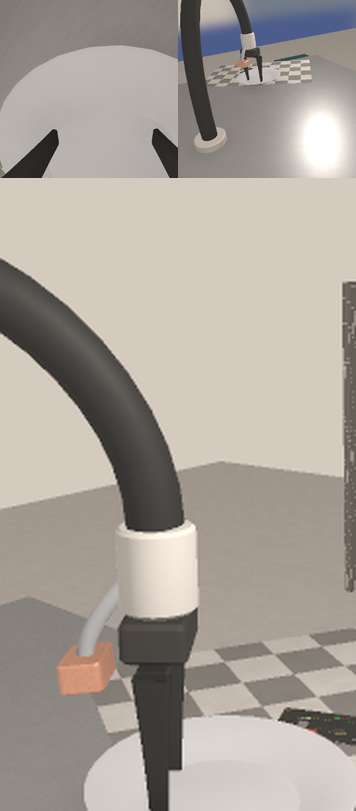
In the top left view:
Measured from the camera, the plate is 4.0 in away.
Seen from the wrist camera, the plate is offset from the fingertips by 0.2 in right.
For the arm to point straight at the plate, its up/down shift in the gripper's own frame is 0.6 in up.
